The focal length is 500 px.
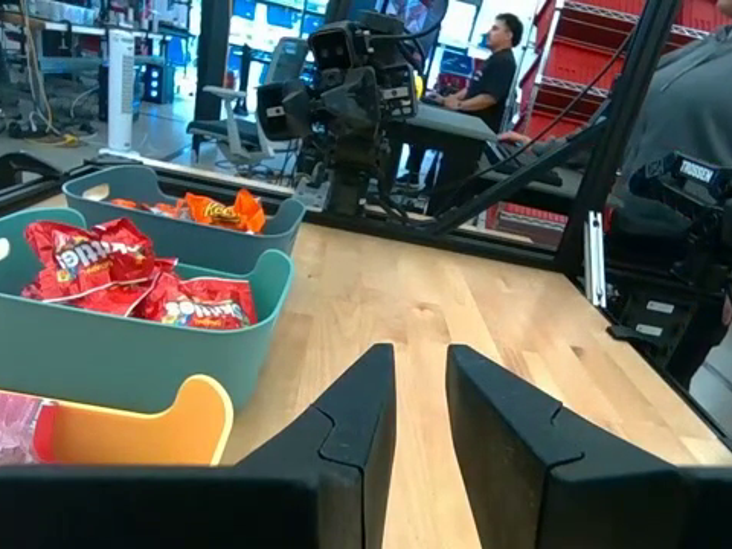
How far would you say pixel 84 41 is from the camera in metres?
3.714

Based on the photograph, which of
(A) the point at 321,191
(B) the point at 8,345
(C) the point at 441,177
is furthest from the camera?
(C) the point at 441,177

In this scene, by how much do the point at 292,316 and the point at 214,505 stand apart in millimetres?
440

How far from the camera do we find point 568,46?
239.2cm

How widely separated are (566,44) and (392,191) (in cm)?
210.5

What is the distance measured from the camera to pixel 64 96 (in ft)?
11.735

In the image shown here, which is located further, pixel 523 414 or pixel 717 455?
pixel 717 455

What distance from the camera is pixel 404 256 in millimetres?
686

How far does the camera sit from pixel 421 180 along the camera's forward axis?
1.014m

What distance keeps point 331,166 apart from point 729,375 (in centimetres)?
306.7

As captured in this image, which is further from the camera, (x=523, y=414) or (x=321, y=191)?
(x=321, y=191)

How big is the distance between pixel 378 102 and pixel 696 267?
2.061ft

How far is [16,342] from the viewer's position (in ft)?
0.916

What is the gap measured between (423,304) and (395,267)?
97mm

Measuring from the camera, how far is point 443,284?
2.052ft

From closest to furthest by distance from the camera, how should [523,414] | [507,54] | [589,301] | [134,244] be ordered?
1. [523,414]
2. [134,244]
3. [589,301]
4. [507,54]

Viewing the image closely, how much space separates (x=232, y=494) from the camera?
0.035 metres

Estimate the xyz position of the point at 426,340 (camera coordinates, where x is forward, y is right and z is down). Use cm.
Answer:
(47.8, 5.9, 6.4)

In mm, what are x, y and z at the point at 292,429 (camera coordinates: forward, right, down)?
(67, -10, 21)

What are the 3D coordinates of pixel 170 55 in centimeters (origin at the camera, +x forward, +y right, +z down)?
(387.8, -151.4, -169.5)

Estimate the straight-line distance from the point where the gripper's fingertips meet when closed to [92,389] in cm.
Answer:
26.2

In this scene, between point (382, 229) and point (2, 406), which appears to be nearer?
point (2, 406)

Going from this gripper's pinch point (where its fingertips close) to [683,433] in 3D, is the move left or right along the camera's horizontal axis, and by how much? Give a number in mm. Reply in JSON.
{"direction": "right", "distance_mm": 266}

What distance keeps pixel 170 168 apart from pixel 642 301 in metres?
0.795

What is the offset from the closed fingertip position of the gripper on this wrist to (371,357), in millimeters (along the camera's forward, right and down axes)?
(-12, -13, -4)

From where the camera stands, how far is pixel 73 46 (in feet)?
12.027

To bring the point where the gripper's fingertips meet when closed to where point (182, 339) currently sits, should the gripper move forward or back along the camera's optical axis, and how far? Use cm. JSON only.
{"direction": "forward", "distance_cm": 16.4}
